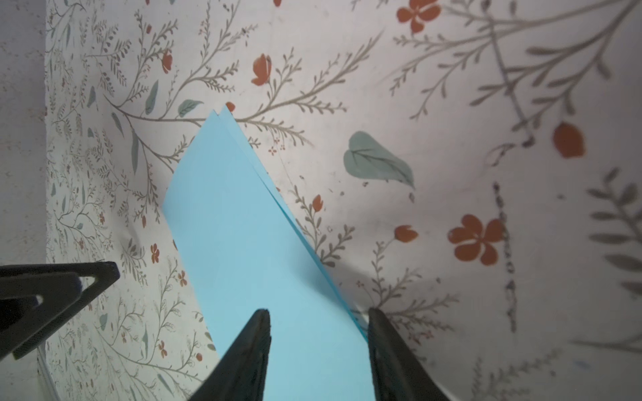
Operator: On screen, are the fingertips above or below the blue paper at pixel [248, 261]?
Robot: below
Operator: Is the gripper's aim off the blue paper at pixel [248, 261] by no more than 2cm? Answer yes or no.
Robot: no
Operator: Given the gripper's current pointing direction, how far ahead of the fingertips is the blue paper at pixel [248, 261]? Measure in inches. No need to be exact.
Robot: 2in
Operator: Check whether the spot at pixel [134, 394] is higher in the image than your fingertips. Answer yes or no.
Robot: no
